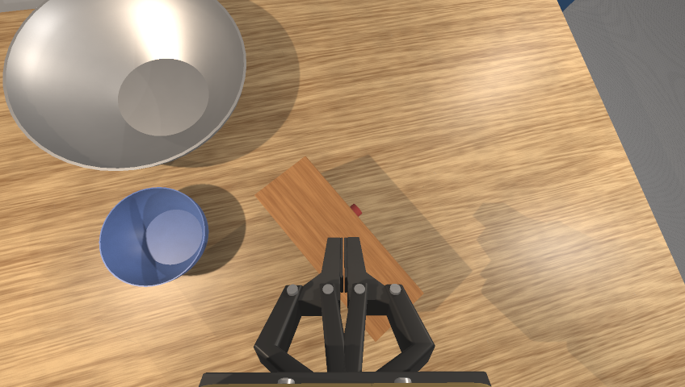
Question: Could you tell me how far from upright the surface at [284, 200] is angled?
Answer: 90°

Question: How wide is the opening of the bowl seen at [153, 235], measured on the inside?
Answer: 8.9 centimetres

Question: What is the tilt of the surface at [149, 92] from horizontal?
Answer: 0°

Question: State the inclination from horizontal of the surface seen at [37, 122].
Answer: 56°

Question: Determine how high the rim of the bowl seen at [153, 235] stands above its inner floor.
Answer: 3.6 centimetres

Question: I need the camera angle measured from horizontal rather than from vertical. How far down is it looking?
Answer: 77°

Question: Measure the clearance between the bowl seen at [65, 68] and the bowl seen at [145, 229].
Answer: 2.0 centimetres

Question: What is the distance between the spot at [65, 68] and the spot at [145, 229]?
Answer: 18.5 centimetres

